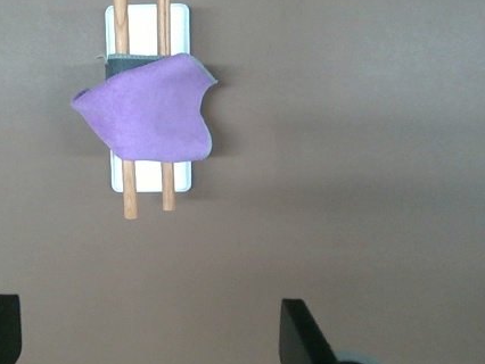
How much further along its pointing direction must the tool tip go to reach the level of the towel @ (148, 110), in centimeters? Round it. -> 29cm
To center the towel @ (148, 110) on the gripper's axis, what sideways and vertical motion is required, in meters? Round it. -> left 0.02m, up 0.08m
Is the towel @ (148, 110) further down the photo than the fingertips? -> no
